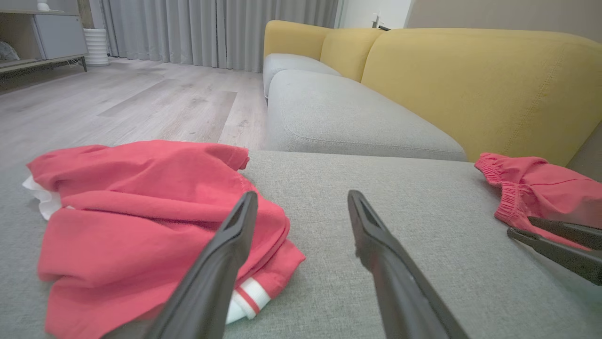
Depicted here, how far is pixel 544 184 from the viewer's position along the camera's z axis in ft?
0.915

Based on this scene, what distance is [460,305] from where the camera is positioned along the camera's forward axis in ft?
0.567

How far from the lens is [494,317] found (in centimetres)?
16.8

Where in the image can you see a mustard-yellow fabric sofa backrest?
(470, 84)

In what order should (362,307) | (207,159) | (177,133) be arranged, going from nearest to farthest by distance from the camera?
(362,307) → (207,159) → (177,133)

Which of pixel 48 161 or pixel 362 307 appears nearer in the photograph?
pixel 362 307

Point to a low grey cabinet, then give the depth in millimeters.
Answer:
(57, 32), 1676 millimeters

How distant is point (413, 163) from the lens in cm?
41.1

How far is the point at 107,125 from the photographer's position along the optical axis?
46.88 inches

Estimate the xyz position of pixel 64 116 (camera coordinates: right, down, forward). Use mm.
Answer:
(-1310, -353, 1209)

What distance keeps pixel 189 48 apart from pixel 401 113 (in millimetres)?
3224

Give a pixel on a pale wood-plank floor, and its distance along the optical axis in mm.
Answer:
(140, 98), 1630 mm

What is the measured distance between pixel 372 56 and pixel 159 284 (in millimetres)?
1618

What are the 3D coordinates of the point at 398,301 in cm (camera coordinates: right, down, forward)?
(2.6, 3.3, 6.1)

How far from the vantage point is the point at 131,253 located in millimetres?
136

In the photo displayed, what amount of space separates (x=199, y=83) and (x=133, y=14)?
158.8cm

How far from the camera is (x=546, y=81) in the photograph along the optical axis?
0.545 metres

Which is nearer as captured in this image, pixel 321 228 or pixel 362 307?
pixel 362 307

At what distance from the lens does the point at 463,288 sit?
186 millimetres

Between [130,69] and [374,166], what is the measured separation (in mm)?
3004
